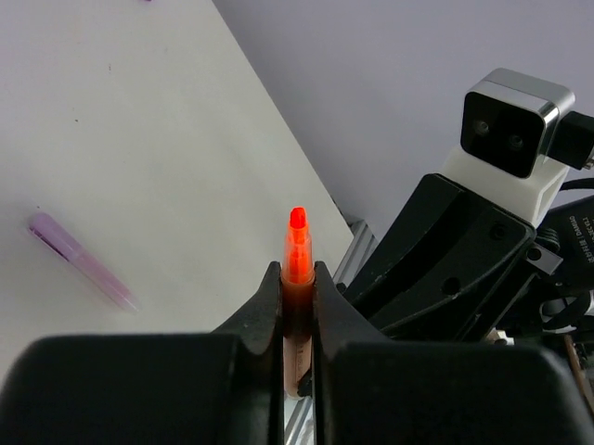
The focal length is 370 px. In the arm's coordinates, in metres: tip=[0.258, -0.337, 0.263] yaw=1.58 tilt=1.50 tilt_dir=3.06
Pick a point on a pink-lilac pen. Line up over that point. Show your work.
Pink-lilac pen: pixel (44, 226)
Going straight down, the gripper lands at: (62, 360)
Offset right in the image ≈ -0.051 m
Offset up in the image ≈ 0.094 m
Image right, in the arm's axes = (cos(yaw), sin(yaw)) = (cos(1.58), sin(1.58)) = (-0.009, 1.000)
Image up, in the arm's axes = (-sin(yaw), cos(yaw)) = (-1.000, -0.009)
Move = offset right * image right + offset up * image up = -0.051 * (-0.009, 1.000) + 0.094 * (-1.000, -0.009) = (-0.094, -0.052) m
Goal = tip + move = (0.258, -0.337) + (-0.094, -0.052) = (0.164, -0.389) m
Distance to move = sqrt((-0.094)^2 + (-0.052)^2) = 0.107 m
Lined up before moving (within 0.02 m)? 0.107 >= 0.02, so no
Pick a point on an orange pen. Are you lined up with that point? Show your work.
Orange pen: pixel (298, 275)
Going straight down, the gripper lands at: (62, 360)
Offset right in the image ≈ -0.022 m (measured parallel to the ground, though from here the point appears right of the landing spot)
Offset up in the image ≈ -0.017 m (measured parallel to the ground, though from here the point appears above the landing spot)
Image right, in the arm's axes = (cos(yaw), sin(yaw)) = (cos(1.58), sin(1.58)) = (-0.009, 1.000)
Image up, in the arm's axes = (-sin(yaw), cos(yaw)) = (-1.000, -0.009)
Move = offset right * image right + offset up * image up = -0.022 * (-0.009, 1.000) + (-0.017) * (-1.000, -0.009) = (0.017, -0.022) m
Goal = tip + move = (0.258, -0.337) + (0.017, -0.022) = (0.275, -0.359) m
Distance to move = sqrt(0.017^2 + (-0.022)^2) = 0.028 m
Lined up (within 0.02 m)? 0.028 >= 0.02, so no
